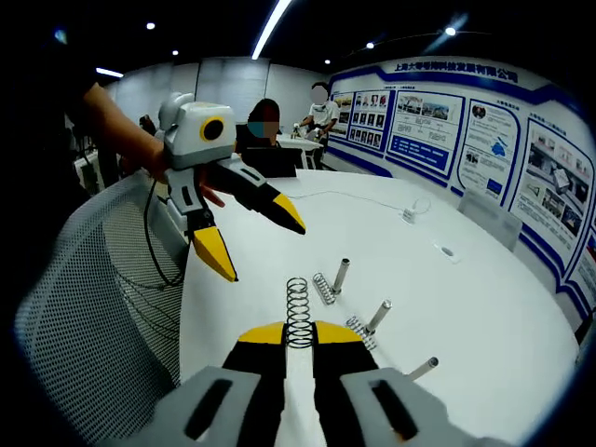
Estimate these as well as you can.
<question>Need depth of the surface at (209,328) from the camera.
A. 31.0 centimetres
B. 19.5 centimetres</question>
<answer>B</answer>
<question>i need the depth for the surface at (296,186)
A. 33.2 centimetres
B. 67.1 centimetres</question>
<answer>B</answer>
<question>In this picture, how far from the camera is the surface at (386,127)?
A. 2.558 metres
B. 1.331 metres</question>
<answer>A</answer>
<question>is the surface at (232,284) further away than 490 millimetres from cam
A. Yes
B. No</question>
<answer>B</answer>
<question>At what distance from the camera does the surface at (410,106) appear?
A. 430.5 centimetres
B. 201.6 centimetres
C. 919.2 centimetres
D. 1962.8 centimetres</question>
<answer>B</answer>
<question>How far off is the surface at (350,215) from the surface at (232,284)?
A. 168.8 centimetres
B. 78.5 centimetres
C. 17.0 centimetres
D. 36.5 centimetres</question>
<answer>D</answer>
